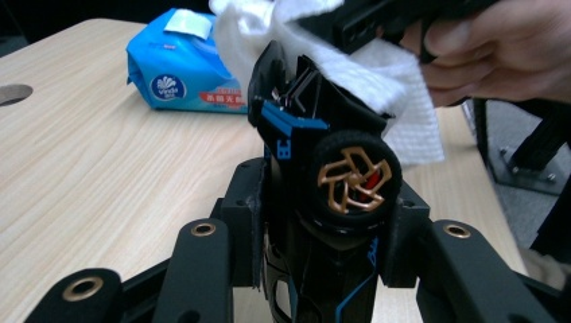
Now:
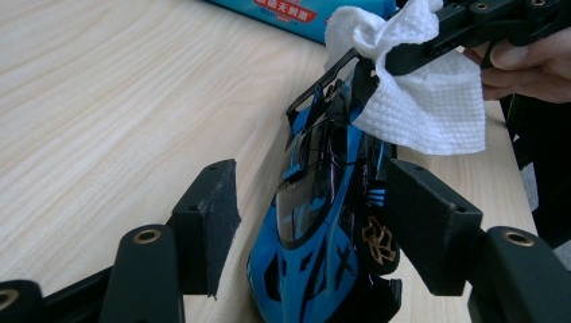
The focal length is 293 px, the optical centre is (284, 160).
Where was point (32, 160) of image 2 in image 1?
[25, 303]
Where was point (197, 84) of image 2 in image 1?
[162, 191]
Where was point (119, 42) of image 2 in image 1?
[96, 172]
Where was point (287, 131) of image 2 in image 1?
hidden
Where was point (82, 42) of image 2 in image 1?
[67, 181]
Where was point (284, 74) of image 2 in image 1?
[241, 157]
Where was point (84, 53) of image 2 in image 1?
[68, 191]
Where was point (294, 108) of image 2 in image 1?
hidden
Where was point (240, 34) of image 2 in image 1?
[200, 130]
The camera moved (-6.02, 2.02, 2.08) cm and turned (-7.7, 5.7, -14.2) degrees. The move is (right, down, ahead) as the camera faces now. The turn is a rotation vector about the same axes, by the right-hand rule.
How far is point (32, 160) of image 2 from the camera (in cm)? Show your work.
Same point in image 1: (25, 303)
Lens distortion: small
Without the rotation = (25, 303) rotated by (7.7, -5.7, 14.2) degrees = (-44, 195)
Parallax in x = -44 - 32 = -76 px
Pixels from centre = -44 - 284 = -328 px
Depth = (focal length * move right - pixels from centre * move ahead) / parallax = (293 * (-6.02) - (-328) * 2.08) / (-76) = (-1763.86 - (-682.24)) / (-76) = -1081.62 / (-76) = 14.2 cm
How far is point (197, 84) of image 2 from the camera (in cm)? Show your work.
Same point in image 1: (162, 191)
Lens distortion: small
Without the rotation = (162, 191) rotated by (7.7, -5.7, 14.2) degrees = (127, 116)
Parallax in x = 127 - 197 = -70 px
Pixels from centre = 127 - 284 = -157 px
Depth = (focal length * move right - pixels from centre * move ahead) / parallax = (293 * (-6.02) - (-157) * 2.08) / (-70) = (-1763.86 - (-326.56)) / (-70) = -1437.3 / (-70) = 20.5 cm
